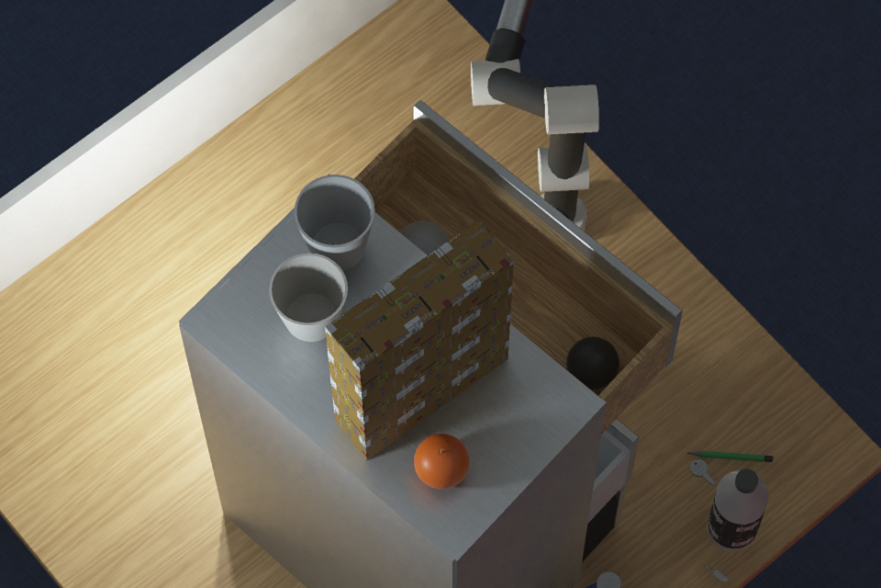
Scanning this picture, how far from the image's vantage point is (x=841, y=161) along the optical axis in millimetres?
4709

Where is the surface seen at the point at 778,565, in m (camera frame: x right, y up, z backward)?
(0.559, -0.449, -4.412)

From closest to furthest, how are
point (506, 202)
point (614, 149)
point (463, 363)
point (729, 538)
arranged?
point (463, 363), point (506, 202), point (729, 538), point (614, 149)

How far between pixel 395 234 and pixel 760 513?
0.73 m

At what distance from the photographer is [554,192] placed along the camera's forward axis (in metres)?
3.73

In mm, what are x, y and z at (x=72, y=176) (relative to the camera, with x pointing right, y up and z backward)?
(-513, 163, -3719)

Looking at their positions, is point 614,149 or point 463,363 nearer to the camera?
point 463,363

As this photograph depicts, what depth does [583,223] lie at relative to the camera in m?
3.84

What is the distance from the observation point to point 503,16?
3.73 metres

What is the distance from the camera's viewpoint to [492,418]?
9.954ft

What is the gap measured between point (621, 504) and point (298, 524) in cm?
47.3

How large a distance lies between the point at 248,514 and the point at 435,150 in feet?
2.09

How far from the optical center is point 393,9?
401.7 cm

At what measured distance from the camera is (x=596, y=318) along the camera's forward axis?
128.38 inches

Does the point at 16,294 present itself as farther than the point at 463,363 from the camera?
Yes

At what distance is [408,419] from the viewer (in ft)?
9.83

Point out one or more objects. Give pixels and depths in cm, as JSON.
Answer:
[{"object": "bottle", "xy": [737, 510], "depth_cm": 353.9}, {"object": "cup", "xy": [335, 218], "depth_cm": 311.9}]

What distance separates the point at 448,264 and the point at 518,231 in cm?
43.7
